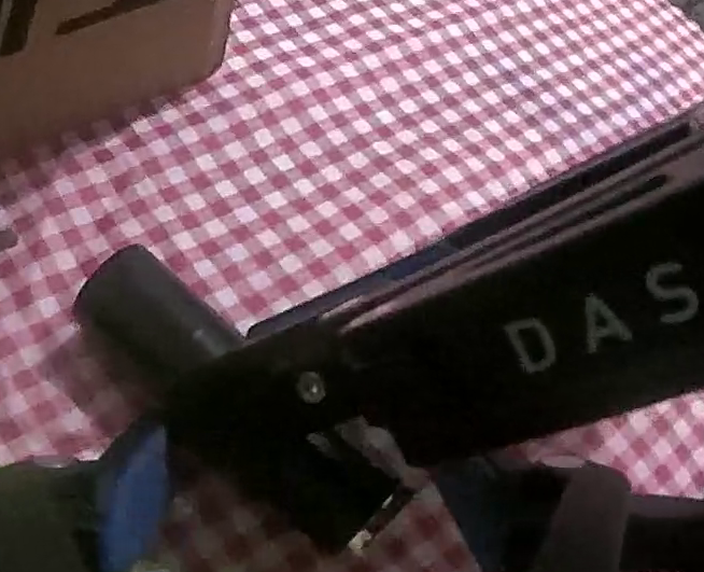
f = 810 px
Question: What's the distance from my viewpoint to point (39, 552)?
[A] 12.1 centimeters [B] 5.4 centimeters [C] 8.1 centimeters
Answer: C

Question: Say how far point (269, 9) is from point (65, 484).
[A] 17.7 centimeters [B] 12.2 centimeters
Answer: A

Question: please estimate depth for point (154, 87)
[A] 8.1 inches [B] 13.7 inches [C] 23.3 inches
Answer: A

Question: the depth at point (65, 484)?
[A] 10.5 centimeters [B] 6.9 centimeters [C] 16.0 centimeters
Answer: A

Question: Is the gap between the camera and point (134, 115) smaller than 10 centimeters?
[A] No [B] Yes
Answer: A

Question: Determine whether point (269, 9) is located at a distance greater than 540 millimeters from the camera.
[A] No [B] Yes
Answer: A

